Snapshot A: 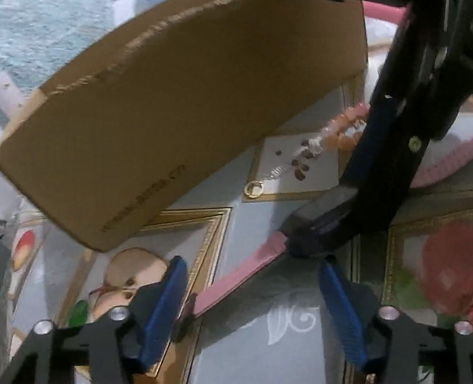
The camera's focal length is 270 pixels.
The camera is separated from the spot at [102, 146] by 15 centimetres.
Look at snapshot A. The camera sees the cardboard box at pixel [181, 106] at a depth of 16 centimetres.
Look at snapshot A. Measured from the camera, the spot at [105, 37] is 27 centimetres away.
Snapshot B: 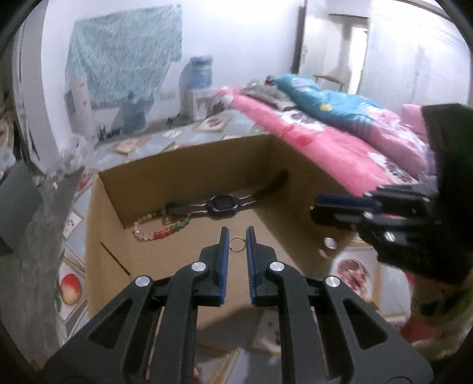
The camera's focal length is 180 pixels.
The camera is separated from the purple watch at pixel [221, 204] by 31 centimetres.
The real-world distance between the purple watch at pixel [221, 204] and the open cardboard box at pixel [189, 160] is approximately 9 centimetres.
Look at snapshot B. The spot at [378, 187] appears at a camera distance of 14 centimetres.
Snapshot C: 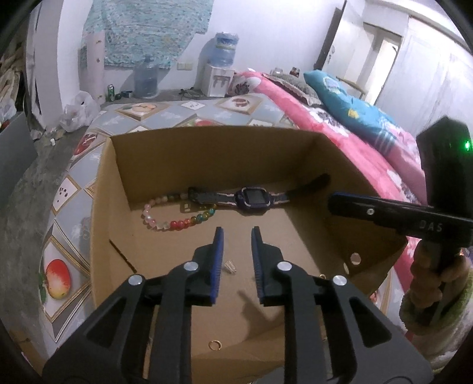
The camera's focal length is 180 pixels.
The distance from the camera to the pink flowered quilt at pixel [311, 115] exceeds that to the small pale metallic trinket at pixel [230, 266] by 35 centimetres.
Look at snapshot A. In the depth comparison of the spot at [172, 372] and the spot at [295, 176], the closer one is the spot at [172, 372].
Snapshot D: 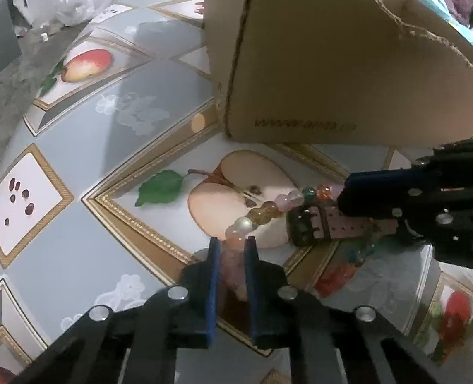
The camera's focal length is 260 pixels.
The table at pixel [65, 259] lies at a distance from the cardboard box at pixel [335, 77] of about 18 centimetres.
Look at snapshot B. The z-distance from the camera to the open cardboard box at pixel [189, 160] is 27 centimetres.
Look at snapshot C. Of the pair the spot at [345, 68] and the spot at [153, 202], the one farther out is the spot at [345, 68].
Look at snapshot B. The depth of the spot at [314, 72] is 224 centimetres.
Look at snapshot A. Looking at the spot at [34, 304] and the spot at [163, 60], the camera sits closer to the spot at [163, 60].
